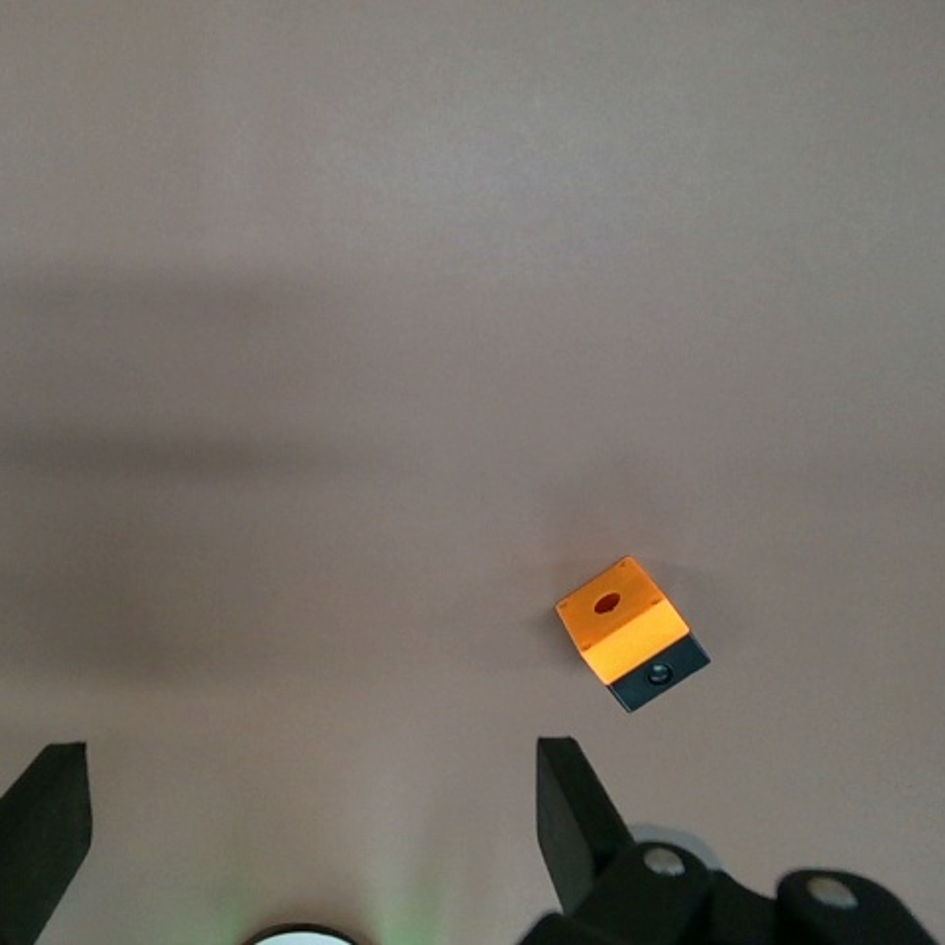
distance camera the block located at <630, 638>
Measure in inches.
21.0
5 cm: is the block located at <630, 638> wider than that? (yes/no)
Yes
